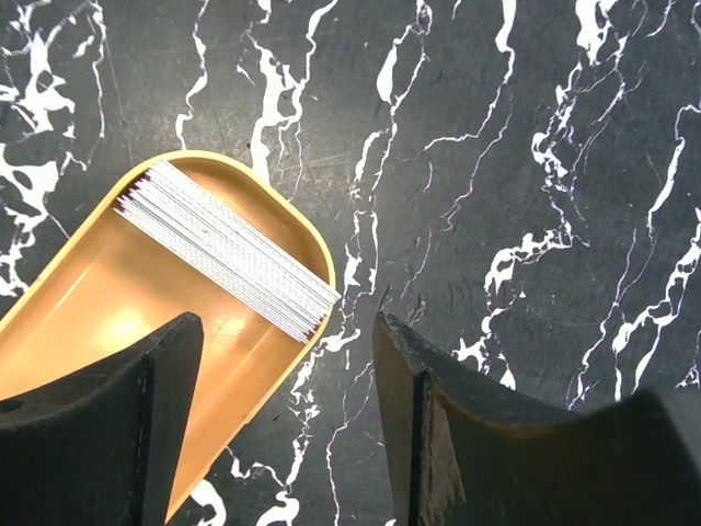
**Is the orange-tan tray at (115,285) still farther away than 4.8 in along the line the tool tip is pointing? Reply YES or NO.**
NO

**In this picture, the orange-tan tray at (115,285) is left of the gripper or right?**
left

